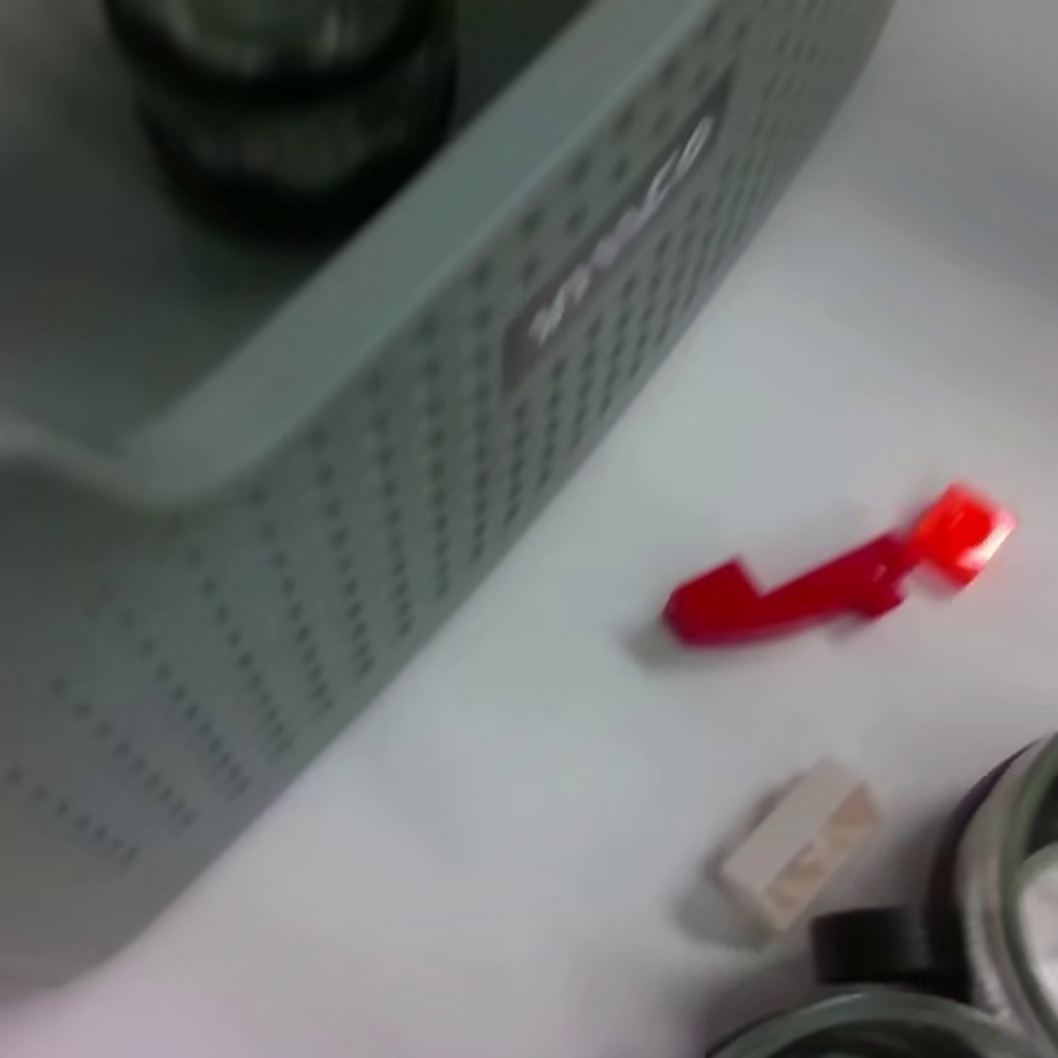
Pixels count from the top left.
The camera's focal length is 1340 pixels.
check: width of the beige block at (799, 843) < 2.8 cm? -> yep
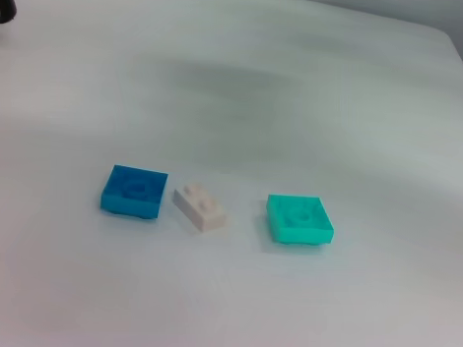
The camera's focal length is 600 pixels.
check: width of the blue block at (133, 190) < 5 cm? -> yep
